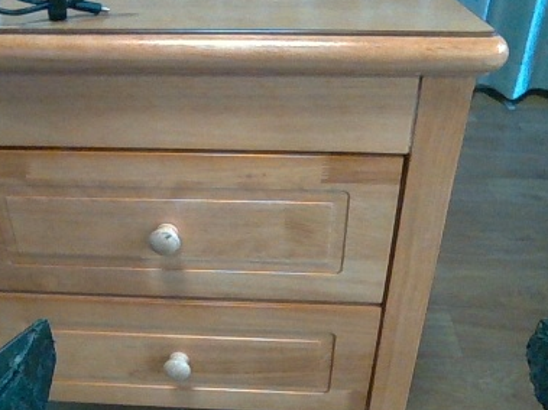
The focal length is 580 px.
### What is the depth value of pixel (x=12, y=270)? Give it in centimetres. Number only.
50.0

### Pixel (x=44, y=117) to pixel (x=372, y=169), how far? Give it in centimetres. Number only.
25.0

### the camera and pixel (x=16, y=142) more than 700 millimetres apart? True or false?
false

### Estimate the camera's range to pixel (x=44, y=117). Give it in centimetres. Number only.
41.9

